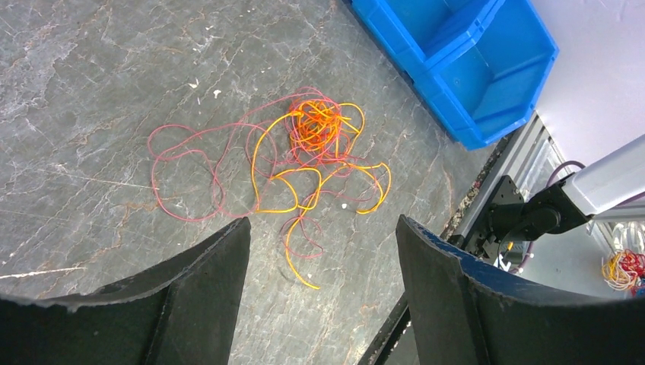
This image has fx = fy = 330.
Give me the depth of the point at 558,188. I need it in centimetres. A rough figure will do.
I'd say 45 cm.
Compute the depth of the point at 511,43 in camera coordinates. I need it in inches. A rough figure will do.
23 in, roughly.
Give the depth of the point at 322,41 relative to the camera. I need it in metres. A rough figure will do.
Around 0.45 m.
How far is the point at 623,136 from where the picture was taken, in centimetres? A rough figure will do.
The point at 623,136 sits about 64 cm away.
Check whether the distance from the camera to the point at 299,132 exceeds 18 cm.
Yes.
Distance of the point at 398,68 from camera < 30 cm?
No.
